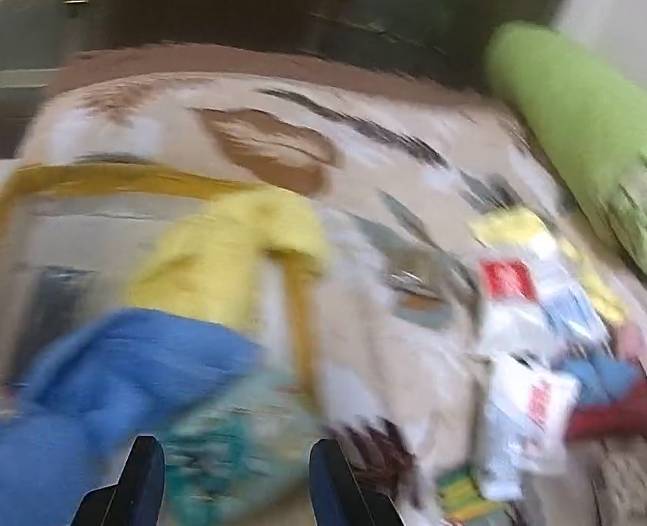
What's the depth of pixel [373, 159] in this frame? Report lengths in centimetres. A rough figure will do. Just the number.
48
Which of pixel [309, 172] and pixel [494, 369] is the camera farther from?
pixel [309, 172]
Please compare pixel [224, 158] and pixel [183, 348] and say which is nearer to the camera.
pixel [183, 348]
Tell me the distance from the viewpoint to pixel [590, 148]. Report lengths in centimetres. A rough figure will do. Just the number.
50
